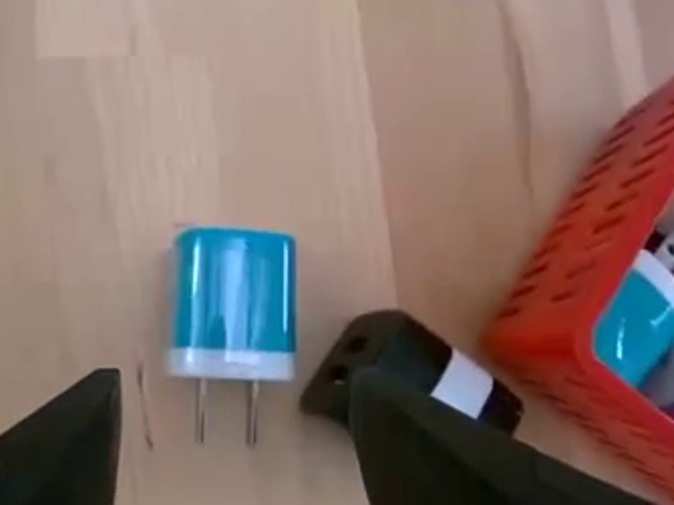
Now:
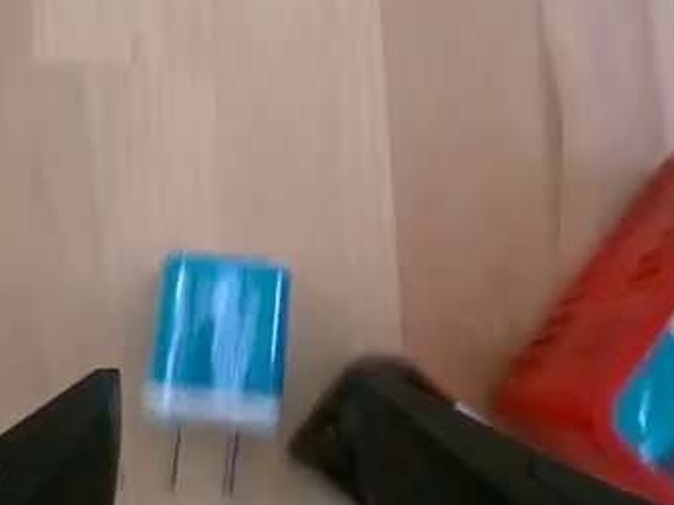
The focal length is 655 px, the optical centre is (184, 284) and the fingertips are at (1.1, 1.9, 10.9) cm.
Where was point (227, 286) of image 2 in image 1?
[239, 257]
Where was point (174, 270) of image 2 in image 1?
[189, 246]
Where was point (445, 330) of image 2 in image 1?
[435, 284]
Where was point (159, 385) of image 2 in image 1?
[182, 351]
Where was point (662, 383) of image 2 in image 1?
[632, 317]
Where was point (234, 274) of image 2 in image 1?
[244, 245]
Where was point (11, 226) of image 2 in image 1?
[26, 216]
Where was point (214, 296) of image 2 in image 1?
[227, 267]
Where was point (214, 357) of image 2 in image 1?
[230, 322]
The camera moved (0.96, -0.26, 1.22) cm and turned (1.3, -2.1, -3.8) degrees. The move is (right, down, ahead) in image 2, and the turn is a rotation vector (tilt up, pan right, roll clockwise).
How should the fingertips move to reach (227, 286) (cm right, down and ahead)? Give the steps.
In image 1: (239, 257)
Lens distortion: small
With the camera's turn undone = (239, 257) rotated by (-1.3, 2.1, 3.8) degrees = (264, 276)
Parallax in x = 264 - 227 = 37 px
Pixels from centre = 264 - 184 = 80 px
Depth = (focal length * move right - pixels from centre * move ahead) / parallax = (655 * 0.96 - 80 * 1.22) / 37 = (628.8 - 97.6) / 37 = 531.2 / 37 = 14.4 cm
Right of the camera = (x - centre x) * depth / focal length = (227 - 184) * 14.4 / 655 = 0.9 cm
Down from the camera = (y - centre y) * depth / focal length = (286 - 284) * 14.4 / 655 = 0.0 cm
Offset = (right, down, depth) - fingertips = (0.9, 0.0, 14.4) - (1.1, 1.9, 10.9) = (-0.2, -1.9, 3.5) cm
If I closed now, would that point be between the fingertips? no
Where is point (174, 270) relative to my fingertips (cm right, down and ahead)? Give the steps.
In image 1: (189, 246)
Lens distortion: small
With the camera's turn undone = (189, 246) rotated by (-1.3, 2.1, 3.8) degrees = (215, 262)
Parallax in x = 215 - 174 = 41 px
Pixels from centre = 215 - 184 = 31 px
Depth = (focal length * move right - pixels from centre * move ahead) / parallax = (655 * 0.96 - 31 * 1.22) / 41 = (628.8 - 37.82) / 41 = 590.98 / 41 = 14.4 cm
Right of the camera = (x - centre x) * depth / focal length = (174 - 184) * 14.4 / 655 = -0.2 cm
Down from the camera = (y - centre y) * depth / focal length = (270 - 284) * 14.4 / 655 = -0.3 cm
Offset = (right, down, depth) - fingertips = (-0.2, -0.3, 14.4) - (1.1, 1.9, 10.9) = (-1.3, -2.2, 3.5) cm
If I closed now, would that point be between the fingertips? no
